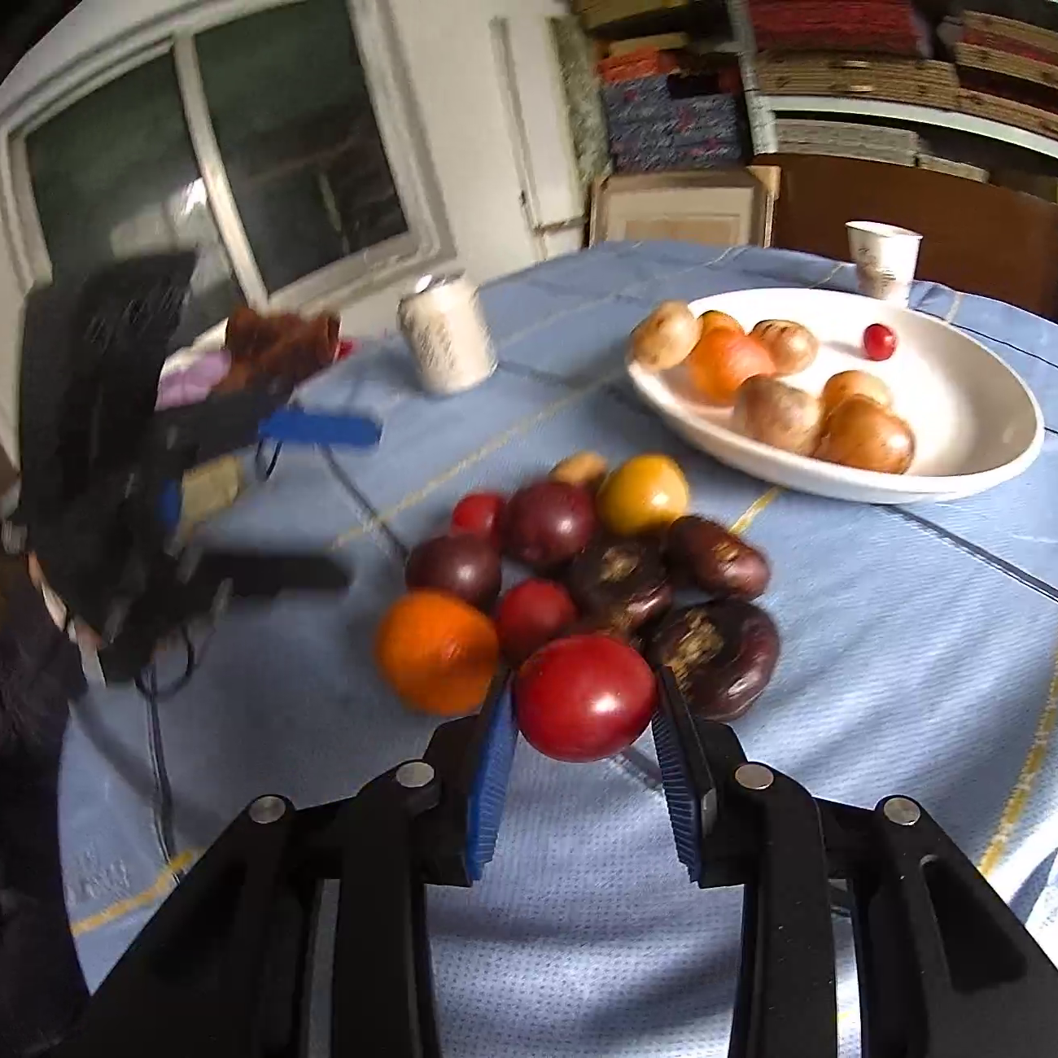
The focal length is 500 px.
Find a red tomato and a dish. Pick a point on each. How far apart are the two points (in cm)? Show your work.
Red tomato: pixel (585, 696), depth: about 10.2 cm
Dish: pixel (974, 417), depth: about 23.2 cm
Offset across the image: about 26.5 cm
Depth offset = 23.2 - 10.2 = 13.0 cm
Straight-line distance = sqrt(offset across the image^2 + depth offset^2) = sqrt(26.5^2 + 13.0^2) = 29.5 cm
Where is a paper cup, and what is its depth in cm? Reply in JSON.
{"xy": [884, 251], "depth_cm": 33.9}
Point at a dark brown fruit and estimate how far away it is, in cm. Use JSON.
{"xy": [721, 648], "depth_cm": 15.3}
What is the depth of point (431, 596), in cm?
16.1
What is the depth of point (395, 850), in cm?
6.1
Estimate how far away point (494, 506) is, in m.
0.22
